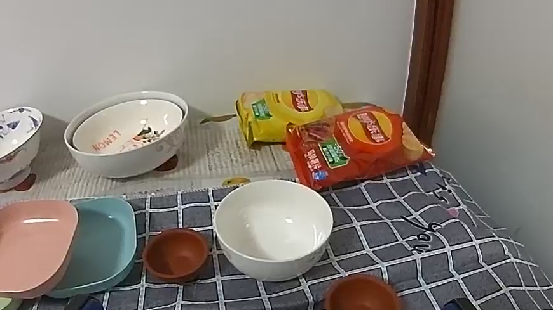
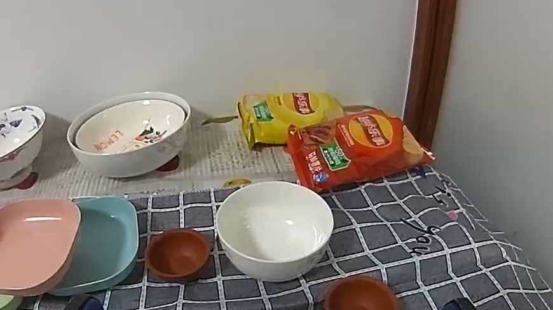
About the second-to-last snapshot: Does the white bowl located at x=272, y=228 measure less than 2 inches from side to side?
no

